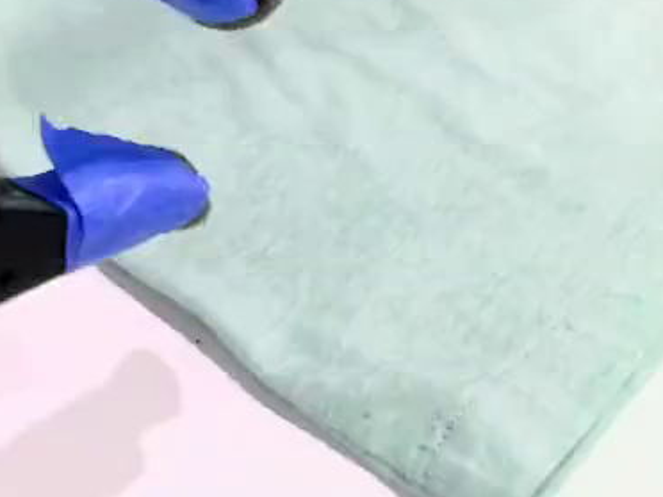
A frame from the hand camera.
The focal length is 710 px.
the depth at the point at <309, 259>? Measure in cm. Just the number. 25.2
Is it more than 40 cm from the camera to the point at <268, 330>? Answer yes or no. No.
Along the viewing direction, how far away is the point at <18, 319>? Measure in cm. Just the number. 22.7
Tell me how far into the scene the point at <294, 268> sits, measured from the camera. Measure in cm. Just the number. 24.9
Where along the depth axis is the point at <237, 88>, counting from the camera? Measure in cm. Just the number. 30.8
